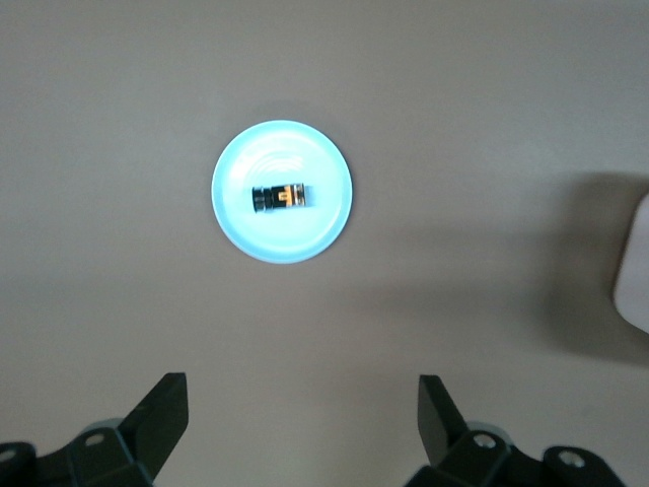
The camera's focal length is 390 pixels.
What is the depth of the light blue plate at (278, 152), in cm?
51.1
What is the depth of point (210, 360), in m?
0.570
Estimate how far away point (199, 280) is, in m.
0.553
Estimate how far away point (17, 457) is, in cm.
9.5
